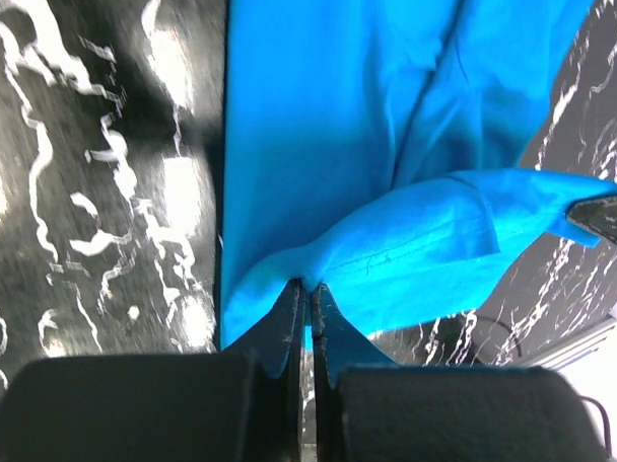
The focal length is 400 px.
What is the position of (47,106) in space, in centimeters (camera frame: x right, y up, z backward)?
(-9.6, 4.6, -14.6)

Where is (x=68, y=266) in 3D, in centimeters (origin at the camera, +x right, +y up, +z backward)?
(-11.0, -1.6, -18.1)

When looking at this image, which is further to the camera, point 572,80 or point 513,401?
point 572,80

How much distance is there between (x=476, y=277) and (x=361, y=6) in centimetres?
18.2

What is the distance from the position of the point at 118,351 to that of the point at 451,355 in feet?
1.135

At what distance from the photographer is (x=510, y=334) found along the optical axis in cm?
48.6

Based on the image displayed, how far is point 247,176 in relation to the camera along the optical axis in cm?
19.6

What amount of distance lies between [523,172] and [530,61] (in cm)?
6.7

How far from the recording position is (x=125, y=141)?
0.165m

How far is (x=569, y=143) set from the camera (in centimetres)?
31.9

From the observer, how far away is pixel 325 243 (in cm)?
17.2

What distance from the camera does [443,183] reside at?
19.6 centimetres

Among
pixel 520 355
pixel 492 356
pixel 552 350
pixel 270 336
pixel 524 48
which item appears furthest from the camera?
pixel 552 350

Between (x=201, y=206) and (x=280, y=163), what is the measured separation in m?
0.045

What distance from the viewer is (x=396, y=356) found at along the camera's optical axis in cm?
37.2

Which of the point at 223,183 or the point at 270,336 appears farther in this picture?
the point at 223,183

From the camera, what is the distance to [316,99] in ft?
0.624

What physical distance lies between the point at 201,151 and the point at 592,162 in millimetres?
354

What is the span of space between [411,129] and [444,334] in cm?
25.0

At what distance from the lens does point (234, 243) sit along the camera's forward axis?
212 mm

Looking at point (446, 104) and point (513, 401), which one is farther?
point (446, 104)

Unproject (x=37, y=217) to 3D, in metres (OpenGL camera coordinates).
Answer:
(-0.112, 0.006, -0.164)

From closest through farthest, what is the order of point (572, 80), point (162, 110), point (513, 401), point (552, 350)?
point (513, 401)
point (162, 110)
point (572, 80)
point (552, 350)
